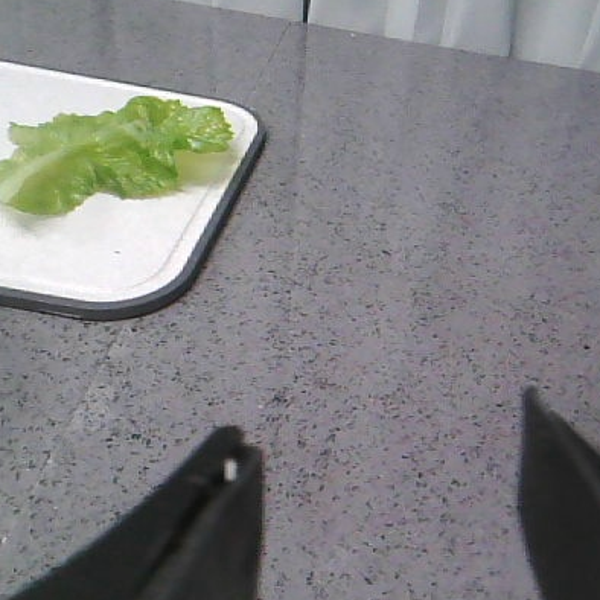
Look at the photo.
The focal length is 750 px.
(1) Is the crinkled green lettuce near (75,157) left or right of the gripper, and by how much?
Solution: 179 millimetres left
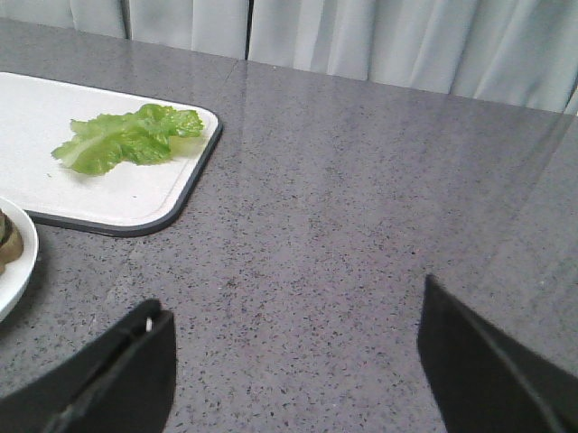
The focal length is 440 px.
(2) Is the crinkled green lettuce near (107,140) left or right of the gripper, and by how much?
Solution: 181 millimetres left
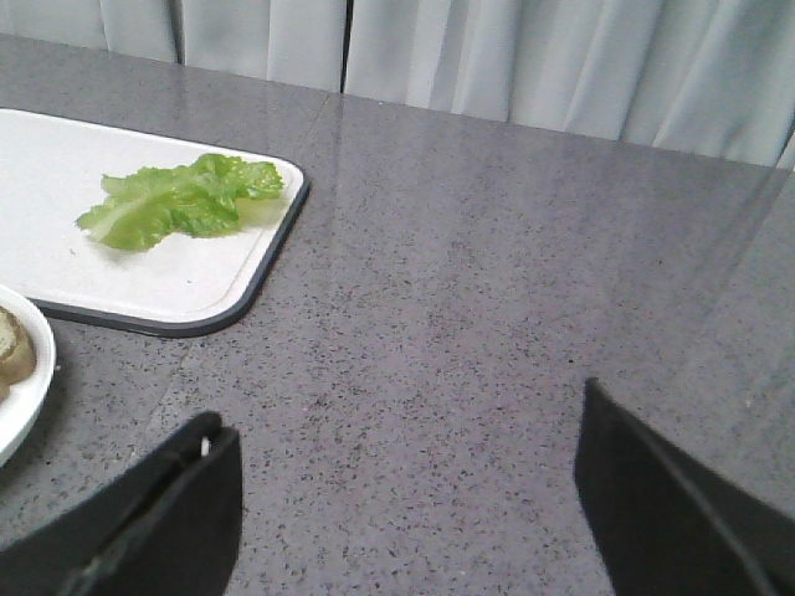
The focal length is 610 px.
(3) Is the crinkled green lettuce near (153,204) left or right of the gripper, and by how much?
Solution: 178 millimetres left
